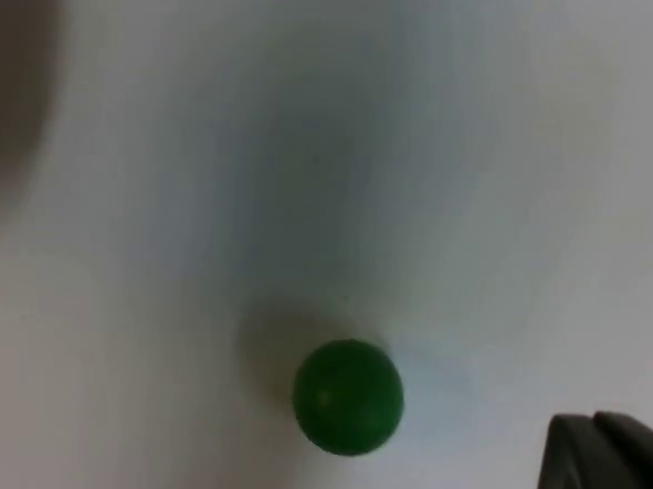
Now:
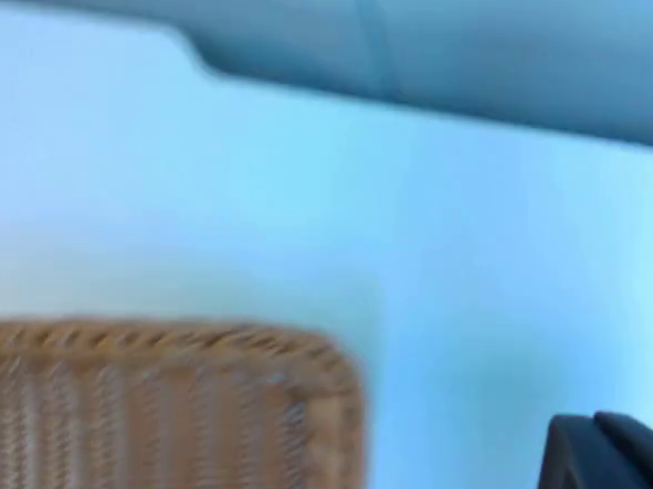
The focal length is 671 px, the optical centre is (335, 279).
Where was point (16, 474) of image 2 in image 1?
out of view
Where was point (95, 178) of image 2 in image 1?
out of view
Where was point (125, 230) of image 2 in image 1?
out of view
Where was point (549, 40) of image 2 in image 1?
out of view
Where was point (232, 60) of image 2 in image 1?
out of view
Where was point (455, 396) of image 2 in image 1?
out of view
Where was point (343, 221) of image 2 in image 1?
out of view
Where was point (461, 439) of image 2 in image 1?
out of view
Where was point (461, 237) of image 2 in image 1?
out of view
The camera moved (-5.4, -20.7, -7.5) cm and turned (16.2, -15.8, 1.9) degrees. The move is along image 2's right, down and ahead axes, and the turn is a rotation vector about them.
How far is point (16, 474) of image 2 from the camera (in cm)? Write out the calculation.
Match in image 1: out of view, so can't triangulate
Estimated depth ≈ 46.4 cm
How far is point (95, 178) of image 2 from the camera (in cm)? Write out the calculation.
Match in image 1: out of view, so can't triangulate
Estimated depth ≈ 50.5 cm
